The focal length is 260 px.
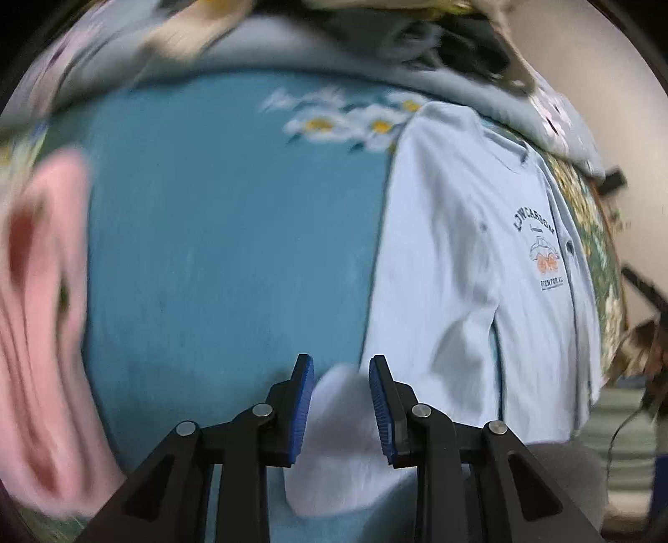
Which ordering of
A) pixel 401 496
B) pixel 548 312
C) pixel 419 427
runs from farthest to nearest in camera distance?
pixel 548 312, pixel 401 496, pixel 419 427

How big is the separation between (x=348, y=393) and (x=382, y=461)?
0.05 m

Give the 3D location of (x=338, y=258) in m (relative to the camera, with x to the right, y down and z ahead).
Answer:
(0.002, -0.021, 0.170)

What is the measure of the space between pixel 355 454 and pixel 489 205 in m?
0.27

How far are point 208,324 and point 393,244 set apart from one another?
0.14 m

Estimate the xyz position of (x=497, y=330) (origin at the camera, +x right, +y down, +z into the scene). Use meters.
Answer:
(0.143, 0.035, 0.194)

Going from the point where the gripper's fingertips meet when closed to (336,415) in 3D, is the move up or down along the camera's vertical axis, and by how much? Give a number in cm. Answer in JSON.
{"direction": "down", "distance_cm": 3.7}

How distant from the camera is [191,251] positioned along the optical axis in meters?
0.14

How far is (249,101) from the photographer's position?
0.18 meters

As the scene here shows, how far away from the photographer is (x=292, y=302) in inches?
6.00

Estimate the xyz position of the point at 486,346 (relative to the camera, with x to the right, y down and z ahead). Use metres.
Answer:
(0.117, 0.043, 0.173)

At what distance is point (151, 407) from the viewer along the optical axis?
11.0 cm

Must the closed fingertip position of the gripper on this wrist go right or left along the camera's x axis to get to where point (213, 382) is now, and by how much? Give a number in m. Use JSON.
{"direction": "left", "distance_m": 0.070}

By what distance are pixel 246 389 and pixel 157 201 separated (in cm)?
13.5

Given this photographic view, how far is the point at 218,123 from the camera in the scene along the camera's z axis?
0.536 ft

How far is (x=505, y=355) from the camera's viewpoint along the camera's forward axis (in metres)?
0.20

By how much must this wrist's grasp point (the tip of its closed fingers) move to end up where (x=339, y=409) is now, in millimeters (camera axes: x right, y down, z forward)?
(2, 33, 7)

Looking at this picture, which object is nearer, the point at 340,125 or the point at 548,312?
the point at 340,125

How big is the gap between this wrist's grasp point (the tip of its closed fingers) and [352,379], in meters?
0.03

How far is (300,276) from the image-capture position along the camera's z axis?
158 mm

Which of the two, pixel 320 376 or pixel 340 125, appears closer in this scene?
pixel 320 376

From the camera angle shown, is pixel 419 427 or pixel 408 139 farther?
pixel 408 139

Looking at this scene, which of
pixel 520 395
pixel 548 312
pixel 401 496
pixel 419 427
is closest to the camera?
pixel 419 427

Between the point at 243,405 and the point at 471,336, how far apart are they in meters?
0.16

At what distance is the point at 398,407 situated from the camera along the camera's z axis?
7.7 centimetres

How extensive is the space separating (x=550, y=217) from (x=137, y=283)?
0.50m

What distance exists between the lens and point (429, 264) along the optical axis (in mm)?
184
